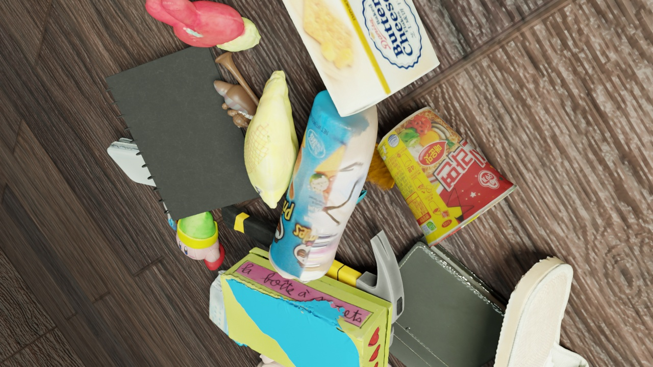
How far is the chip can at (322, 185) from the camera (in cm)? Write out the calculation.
Edge pixels: (349, 115), (300, 281)
Physical size across the line of sight ≈ 19.0 cm
Apparent size = sqrt((349 - 300)^2 + (281 - 115)^2) = 173 px
Focal length ≈ 470 px
Distance from the camera = focal length * physical size / apparent size = 470 * 19.0 / 173 = 51.6 cm
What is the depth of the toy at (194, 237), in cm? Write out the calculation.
Edge pixels: (195, 214), (211, 270)
Physical size across the line of sight ≈ 10.3 cm
Apparent size = sqrt((211 - 195)^2 + (270 - 214)^2) = 58 px
Distance from the camera = focal length * physical size / apparent size = 470 * 10.3 / 58 = 83.5 cm
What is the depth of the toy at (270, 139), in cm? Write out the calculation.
Edge pixels: (284, 72), (256, 189)
Physical size across the line of sight ≈ 13.9 cm
Apparent size = sqrt((284 - 256)^2 + (189 - 72)^2) = 120 px
Distance from the camera = focal length * physical size / apparent size = 470 * 13.9 / 120 = 54.4 cm
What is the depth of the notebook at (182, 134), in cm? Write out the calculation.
Edge pixels: (156, 59), (214, 209)
Physical size across the line of sight ≈ 23.6 cm
Apparent size = sqrt((214 - 156)^2 + (209 - 59)^2) = 161 px
Distance from the camera = focal length * physical size / apparent size = 470 * 23.6 / 161 = 68.9 cm
